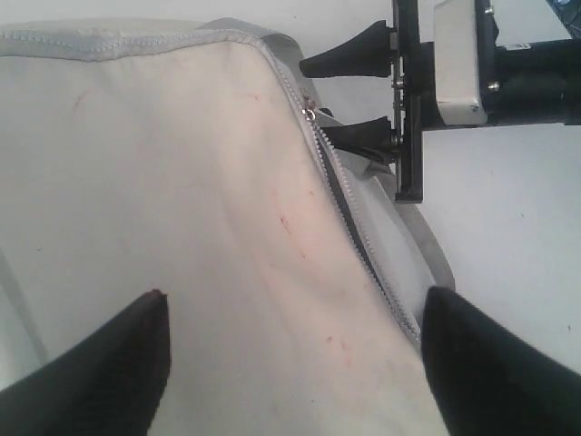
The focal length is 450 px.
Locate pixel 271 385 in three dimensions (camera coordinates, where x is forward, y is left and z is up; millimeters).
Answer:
(253, 10, -105)

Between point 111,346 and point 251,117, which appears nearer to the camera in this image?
point 111,346

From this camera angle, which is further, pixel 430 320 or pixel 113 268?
pixel 113 268

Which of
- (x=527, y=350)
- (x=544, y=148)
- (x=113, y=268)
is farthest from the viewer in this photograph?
(x=544, y=148)

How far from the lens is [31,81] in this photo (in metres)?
0.243

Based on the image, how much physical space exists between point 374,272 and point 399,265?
0.398ft

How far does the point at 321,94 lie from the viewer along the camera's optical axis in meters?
0.451

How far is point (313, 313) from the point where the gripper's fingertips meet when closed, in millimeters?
157

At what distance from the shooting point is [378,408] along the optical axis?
0.264m

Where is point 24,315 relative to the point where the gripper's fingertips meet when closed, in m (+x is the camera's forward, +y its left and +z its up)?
(0.071, 0.114, -0.018)

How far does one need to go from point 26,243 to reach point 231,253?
0.345ft

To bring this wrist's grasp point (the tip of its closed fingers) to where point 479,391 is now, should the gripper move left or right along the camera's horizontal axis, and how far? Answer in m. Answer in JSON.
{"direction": "right", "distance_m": 0.036}

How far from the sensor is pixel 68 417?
0.220ft

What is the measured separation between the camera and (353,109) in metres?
0.460

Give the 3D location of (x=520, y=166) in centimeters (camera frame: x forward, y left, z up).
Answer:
(52.5, -26.9, 3.7)

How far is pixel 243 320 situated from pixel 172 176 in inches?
3.71

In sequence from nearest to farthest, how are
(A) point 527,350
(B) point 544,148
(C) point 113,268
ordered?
(A) point 527,350 → (C) point 113,268 → (B) point 544,148

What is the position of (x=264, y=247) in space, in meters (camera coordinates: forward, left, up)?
(0.271, 0.015, -0.030)

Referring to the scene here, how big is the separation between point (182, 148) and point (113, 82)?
0.186 ft

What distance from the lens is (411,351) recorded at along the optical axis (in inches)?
11.30

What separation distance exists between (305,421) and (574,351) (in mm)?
340

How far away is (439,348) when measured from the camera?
4.22 inches

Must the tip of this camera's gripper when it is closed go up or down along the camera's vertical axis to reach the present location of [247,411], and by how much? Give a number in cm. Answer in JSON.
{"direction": "down", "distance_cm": 8.3}

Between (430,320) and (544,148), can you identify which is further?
(544,148)

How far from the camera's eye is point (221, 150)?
27.6 centimetres

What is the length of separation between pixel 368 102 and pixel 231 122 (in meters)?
0.232

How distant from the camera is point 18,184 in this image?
0.719 feet
